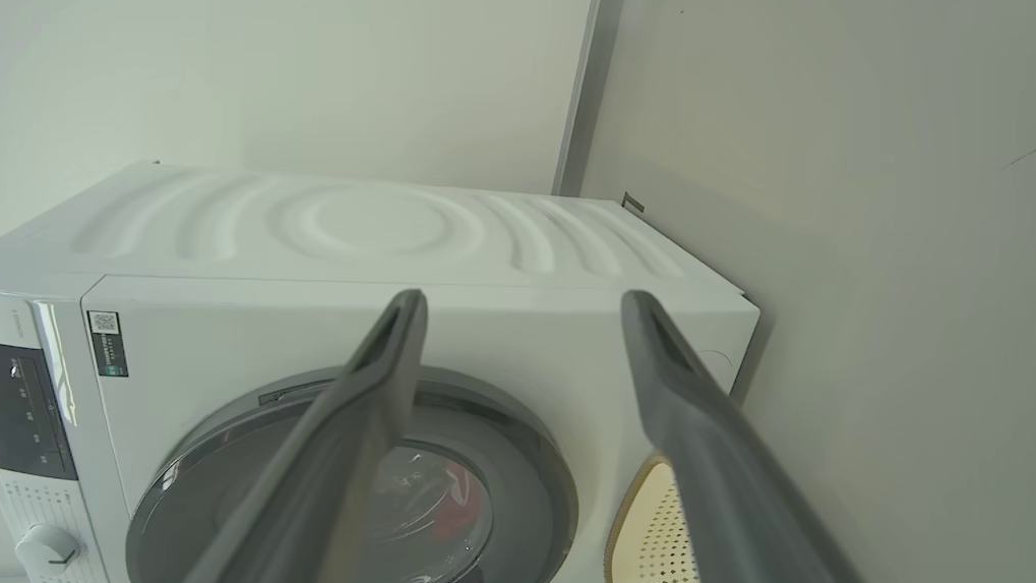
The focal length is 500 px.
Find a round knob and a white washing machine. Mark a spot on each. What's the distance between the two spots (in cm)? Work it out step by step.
Round knob: at (46, 546), depth ~ 46.7 cm
White washing machine: at (155, 319), depth ~ 40.4 cm
Difference across the image ~ 27.9 cm
Depth difference = 46.7 - 40.4 = 6.3 cm
Distance = sqrt(difference across the image**2 + depth difference**2) = sqrt(27.9**2 + 6.3**2) = 28.6 cm
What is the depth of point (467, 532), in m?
0.610
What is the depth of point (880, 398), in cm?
40.9
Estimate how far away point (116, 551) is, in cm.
49.9
